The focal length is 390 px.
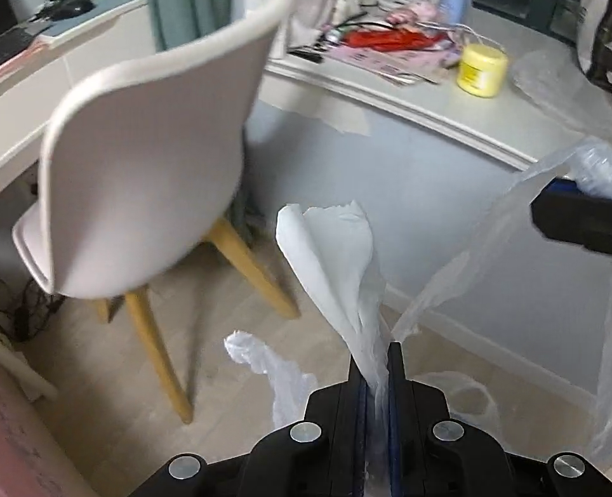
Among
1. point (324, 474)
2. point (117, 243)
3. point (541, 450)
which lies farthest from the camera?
point (541, 450)

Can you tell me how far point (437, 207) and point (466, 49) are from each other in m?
0.301

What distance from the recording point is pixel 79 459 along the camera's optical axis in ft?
2.478

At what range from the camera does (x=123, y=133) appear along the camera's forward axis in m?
0.312

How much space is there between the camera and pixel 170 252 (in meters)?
0.570

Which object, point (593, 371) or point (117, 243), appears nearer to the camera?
point (117, 243)

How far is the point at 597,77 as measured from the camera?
692 mm

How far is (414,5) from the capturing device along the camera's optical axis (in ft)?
2.472

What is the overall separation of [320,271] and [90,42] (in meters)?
0.711

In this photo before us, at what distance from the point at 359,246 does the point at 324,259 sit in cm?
1.2

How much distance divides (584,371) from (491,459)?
3.007ft

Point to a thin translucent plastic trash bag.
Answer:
(462, 284)

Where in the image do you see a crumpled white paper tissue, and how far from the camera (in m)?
[332, 252], 0.120 m

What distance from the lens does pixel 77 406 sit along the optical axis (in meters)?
0.845

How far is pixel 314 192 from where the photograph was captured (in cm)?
90.9

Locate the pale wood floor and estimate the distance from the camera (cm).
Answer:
(207,375), 90.8 cm

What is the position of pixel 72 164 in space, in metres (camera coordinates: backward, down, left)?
(-0.302, -0.074, 0.214)

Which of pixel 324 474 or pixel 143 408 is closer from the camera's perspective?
pixel 324 474

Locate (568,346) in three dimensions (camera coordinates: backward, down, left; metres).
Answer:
(-0.696, 0.219, -0.567)

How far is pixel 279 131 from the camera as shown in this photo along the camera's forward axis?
0.848 metres
